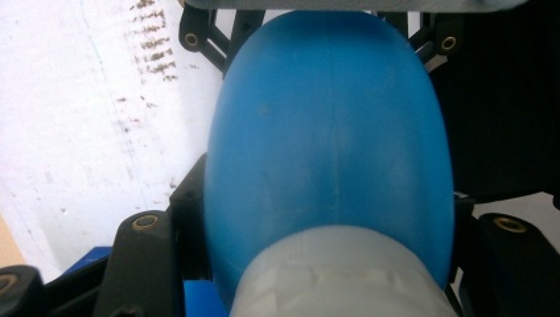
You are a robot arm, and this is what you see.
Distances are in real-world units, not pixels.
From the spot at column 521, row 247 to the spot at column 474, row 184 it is 38 centimeters.
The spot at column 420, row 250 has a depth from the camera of 7 centimeters.
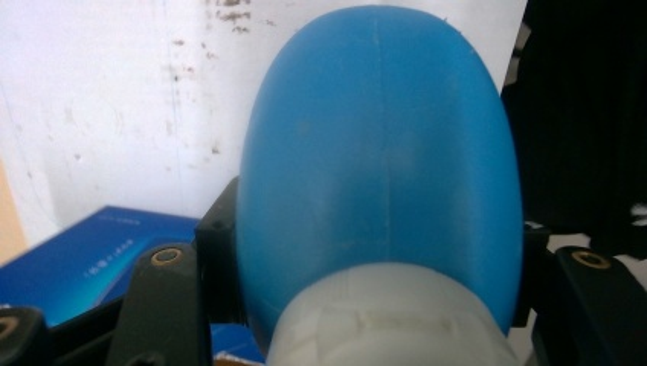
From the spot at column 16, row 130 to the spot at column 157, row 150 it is 16 centimeters.
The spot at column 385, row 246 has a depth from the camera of 7 centimeters.
